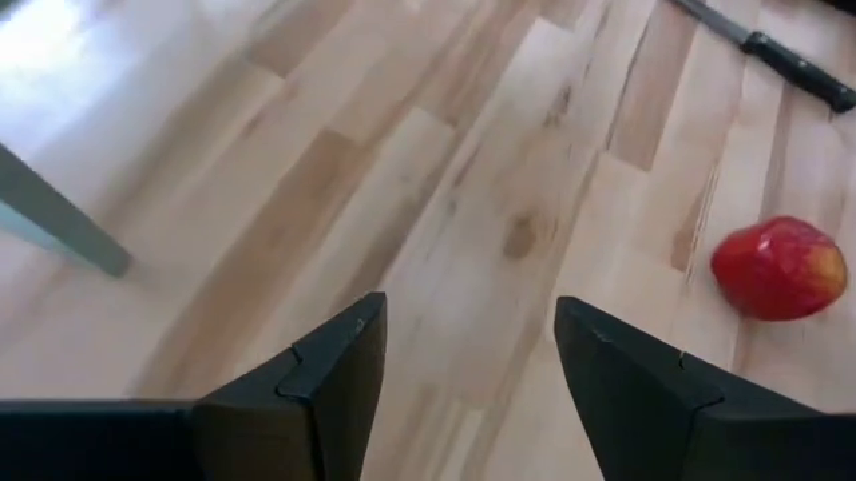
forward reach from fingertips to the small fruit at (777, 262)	13.6 cm
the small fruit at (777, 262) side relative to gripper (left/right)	right
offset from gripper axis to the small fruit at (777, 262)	right by 19.2 cm and down by 4.0 cm
